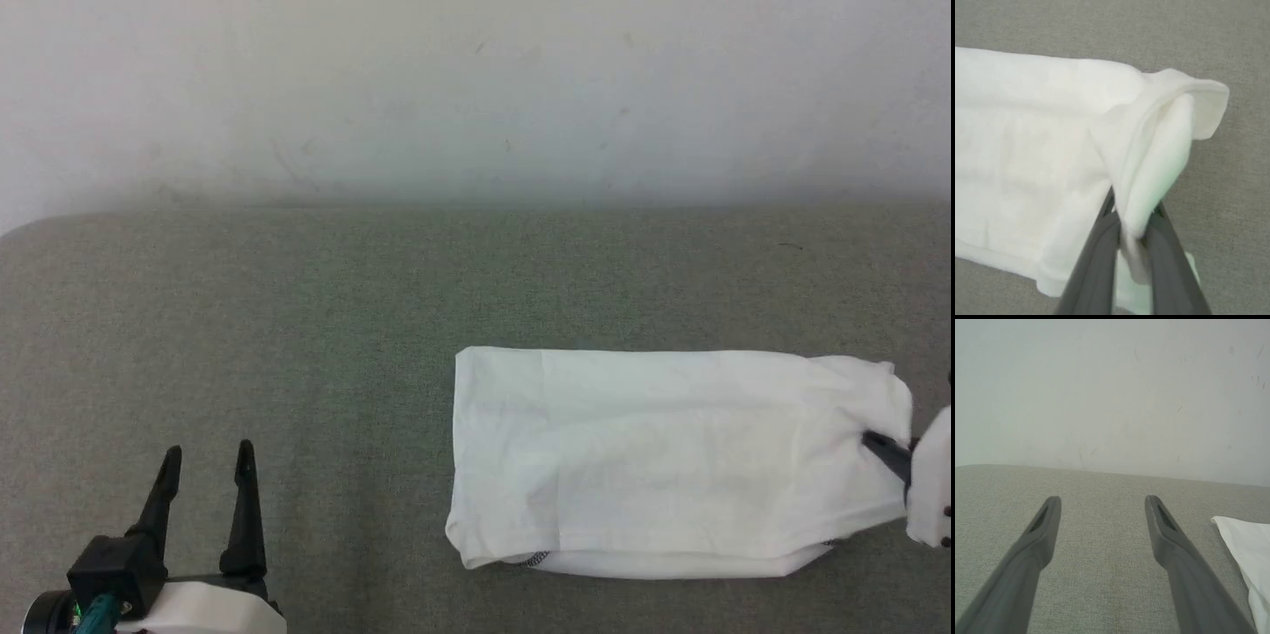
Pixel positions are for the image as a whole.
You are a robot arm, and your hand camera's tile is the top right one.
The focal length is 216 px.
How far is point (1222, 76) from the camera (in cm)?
19.6
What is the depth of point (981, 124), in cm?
18.6
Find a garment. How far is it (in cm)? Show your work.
Location: (986, 144)
Edge pixels: (1004, 270), (1049, 57)
Apparent size = √((1049 - 1004)² + (270 - 57)²) = 218 px
Real size ≈ 19.1 cm
Depth = focal length × real size / apparent size = 216 × 19.1 / 218 = 18.9 cm
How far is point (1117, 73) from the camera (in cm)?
18.6
